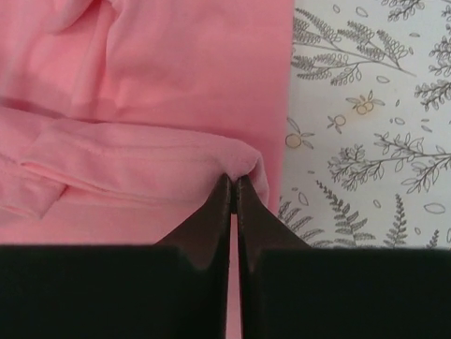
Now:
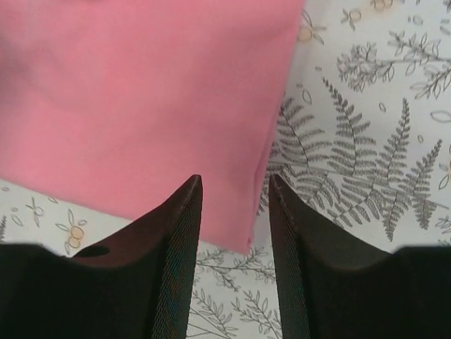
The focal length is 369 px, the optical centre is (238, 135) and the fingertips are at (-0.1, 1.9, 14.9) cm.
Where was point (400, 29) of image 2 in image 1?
[383, 130]
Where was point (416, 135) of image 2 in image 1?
[413, 227]
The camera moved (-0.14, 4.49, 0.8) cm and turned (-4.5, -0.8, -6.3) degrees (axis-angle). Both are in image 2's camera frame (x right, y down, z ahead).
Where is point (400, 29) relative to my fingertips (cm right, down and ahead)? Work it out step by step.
Same point in image 1: (383, 130)
Lens distortion: small
With the camera's turn undone = (383, 130) rotated by (4.5, 0.8, 6.3) degrees = (391, 117)
Parallax in y = 117 - 29 = 88 px
Pixels from centre = 117 - 135 = -18 px
Depth = (focal length * move down - pixels from centre * move ahead) / parallax = (369 * 4.49 - (-18) * 0.8) / 88 = (1656.81 - (-14.4)) / 88 = 1671.21 / 88 = 19.0 cm
Right of the camera = (x - centre x) * depth / focal length = (400 - 238) * 19.0 / 369 = 8.3 cm
Down from the camera = (y - centre y) * depth / focal length = (29 - 135) * 19.0 / 369 = -5.5 cm
Offset = (right, down, depth) - fingertips = (8.3, -5.5, 19.0) - (-0.1, 1.9, 14.9) = (8.4, -7.4, 4.1) cm
If I closed now, would that point be between the fingertips? no
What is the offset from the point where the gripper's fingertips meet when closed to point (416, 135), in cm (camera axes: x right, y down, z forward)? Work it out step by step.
Same point in image 1: (413, 227)
Lens distortion: small
With the camera's turn undone = (413, 227) rotated by (4.5, 0.8, 6.3) degrees = (407, 216)
Parallax in y = 216 - 135 = 81 px
Pixels from centre = 216 - 135 = 81 px
Depth = (focal length * move down - pixels from centre * move ahead) / parallax = (369 * 4.49 - 81 * 0.8) / 81 = (1656.81 - 64.8) / 81 = 1592.01 / 81 = 19.7 cm
Right of the camera = (x - centre x) * depth / focal length = (416 - 238) * 19.7 / 369 = 9.5 cm
Down from the camera = (y - centre y) * depth / focal length = (135 - 135) * 19.7 / 369 = 0.0 cm
Offset = (right, down, depth) - fingertips = (9.5, 0.0, 19.7) - (-0.1, 1.9, 14.9) = (9.6, -1.9, 4.8) cm
If I closed now, would that point be between the fingertips? no
